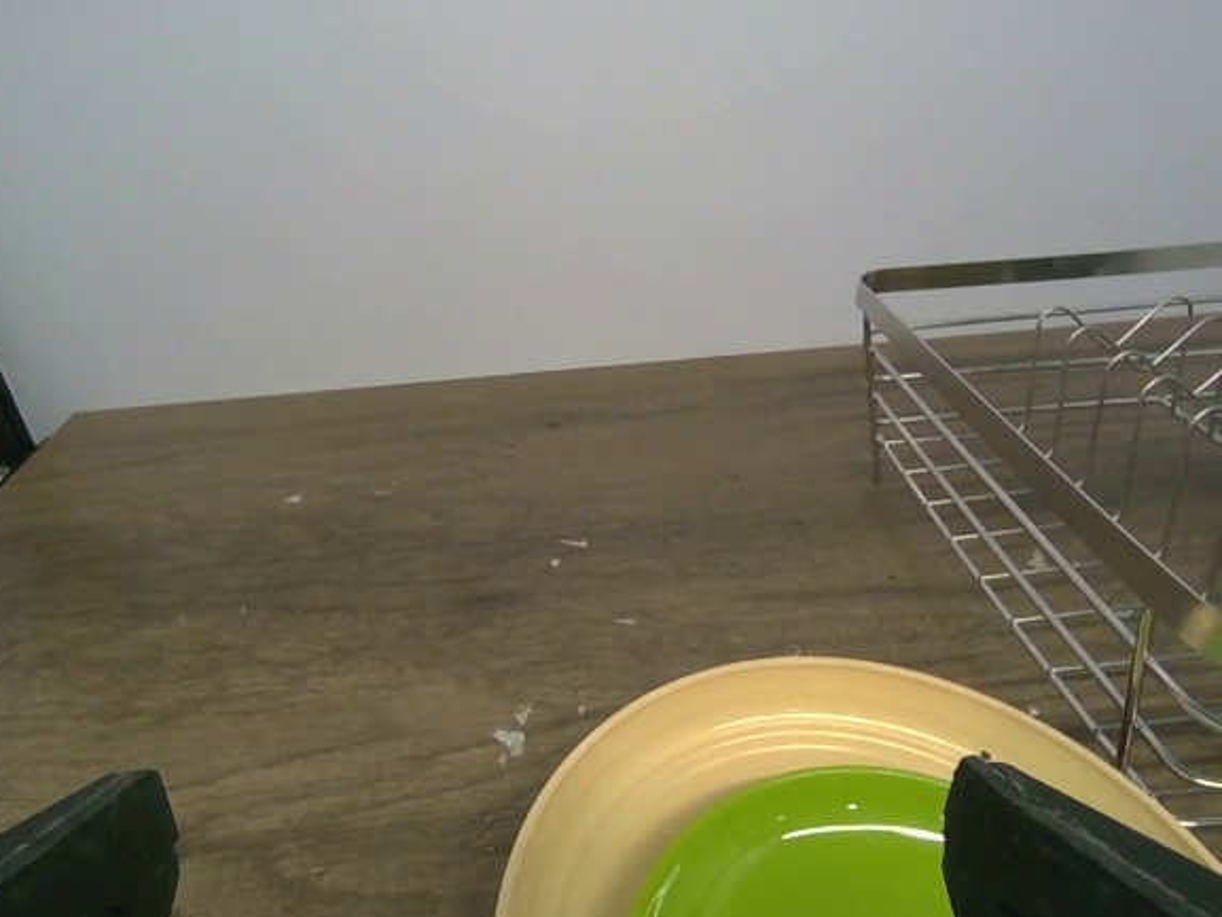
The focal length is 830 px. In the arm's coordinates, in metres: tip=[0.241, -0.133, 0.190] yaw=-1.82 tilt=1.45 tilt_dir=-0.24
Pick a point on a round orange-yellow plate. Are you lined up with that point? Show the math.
Round orange-yellow plate: pixel (587, 826)
Where the gripper would land if lowered straight down: below the image
Error right in the image ≈ 0.002 m
Error up in the image ≈ 0.097 m
Image right, in the arm's axes = (cos(yaw), sin(yaw)) = (cos(-1.82), sin(-1.82)) = (-0.247, -0.969)
Image up, in the arm's axes = (-sin(yaw), cos(yaw)) = (0.969, -0.247)
Move = error right × image right + error up × image up = 0.002 × (-0.247, -0.969) + 0.097 × (0.969, -0.247) = (0.093, -0.026) m
Goal = tip + move = (0.241, -0.133) + (0.093, -0.026) = (0.334, -0.159) m
Distance to move = √(0.093² + (-0.026)²) = 0.097 m
Lined up (within 0.02 m)? 0.097 ≥ 0.02, so no
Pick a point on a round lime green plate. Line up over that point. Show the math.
Round lime green plate: pixel (799, 911)
Where the gripper would land if lowered straight down: below the image
Error right in the image ≈ 0.060 m
Error up in the image ≈ 0.073 m
Image right, in the arm's axes = (cos(yaw), sin(yaw)) = (cos(-1.82), sin(-1.82)) = (-0.247, -0.969)
Image up, in the arm's axes = (-sin(yaw), cos(yaw)) = (0.969, -0.247)
Move = error right × image right + error up × image up = 0.060 × (-0.247, -0.969) + 0.073 × (0.969, -0.247) = (0.056, -0.076) m
Goal = tip + move = (0.241, -0.133) + (0.056, -0.076) = (0.297, -0.209) m
Distance to move = √(0.056² + (-0.076)²) = 0.094 m
Lined up to begin with (within 0.02 m)? 0.094 ≥ 0.02, so no
